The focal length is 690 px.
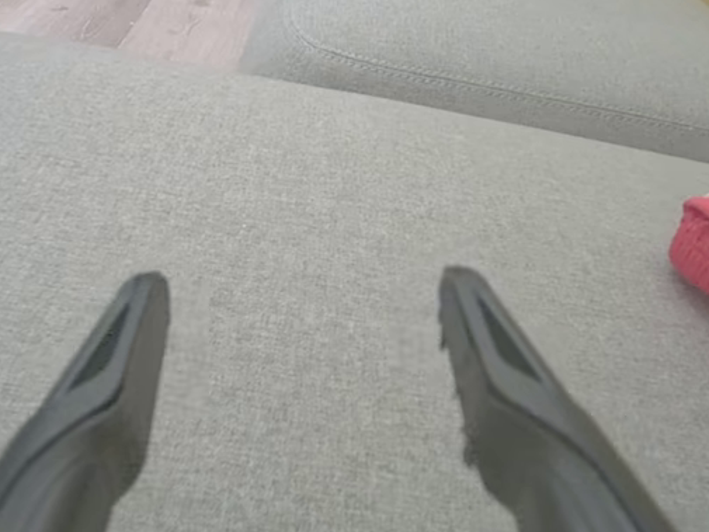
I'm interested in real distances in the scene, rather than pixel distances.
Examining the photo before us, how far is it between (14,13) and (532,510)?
139.5 centimetres

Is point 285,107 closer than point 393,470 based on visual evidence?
No

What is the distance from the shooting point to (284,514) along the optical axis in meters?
0.183

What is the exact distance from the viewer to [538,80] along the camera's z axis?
574mm

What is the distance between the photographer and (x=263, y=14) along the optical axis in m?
0.671

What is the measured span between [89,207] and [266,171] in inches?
3.18

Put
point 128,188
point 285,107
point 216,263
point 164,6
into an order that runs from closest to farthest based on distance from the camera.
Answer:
point 216,263 < point 128,188 < point 285,107 < point 164,6

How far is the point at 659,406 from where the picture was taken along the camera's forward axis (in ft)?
0.791

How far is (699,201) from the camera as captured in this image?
0.280m

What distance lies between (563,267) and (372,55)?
1.061ft

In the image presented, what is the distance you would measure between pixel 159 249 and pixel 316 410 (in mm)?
88

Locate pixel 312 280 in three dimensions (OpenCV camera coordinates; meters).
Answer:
(-0.016, 0.005, 0.253)

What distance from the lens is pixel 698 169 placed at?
0.416m

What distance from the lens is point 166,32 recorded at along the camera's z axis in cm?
128.8

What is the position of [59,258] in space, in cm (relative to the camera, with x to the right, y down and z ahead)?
(-10.4, -0.2, 23.6)

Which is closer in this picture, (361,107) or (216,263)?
(216,263)

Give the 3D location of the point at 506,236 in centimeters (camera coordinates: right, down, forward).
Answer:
(6.5, -1.3, 30.0)

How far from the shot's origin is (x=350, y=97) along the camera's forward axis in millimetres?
407

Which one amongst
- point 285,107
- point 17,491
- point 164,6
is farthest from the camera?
point 164,6

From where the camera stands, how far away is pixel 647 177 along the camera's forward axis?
1.279 ft

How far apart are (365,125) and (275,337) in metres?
0.178

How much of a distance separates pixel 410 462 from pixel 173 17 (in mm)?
1346

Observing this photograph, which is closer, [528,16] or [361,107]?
[361,107]
